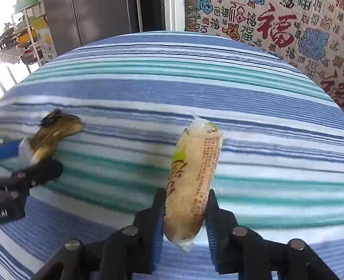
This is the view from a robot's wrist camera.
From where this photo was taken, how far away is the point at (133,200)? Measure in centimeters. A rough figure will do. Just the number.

15

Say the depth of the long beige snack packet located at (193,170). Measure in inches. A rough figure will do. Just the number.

4

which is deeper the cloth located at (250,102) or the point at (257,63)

point at (257,63)

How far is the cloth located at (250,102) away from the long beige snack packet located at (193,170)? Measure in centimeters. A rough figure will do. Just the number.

16

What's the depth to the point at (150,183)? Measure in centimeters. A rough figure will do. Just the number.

16

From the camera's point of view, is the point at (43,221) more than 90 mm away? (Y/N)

Y.

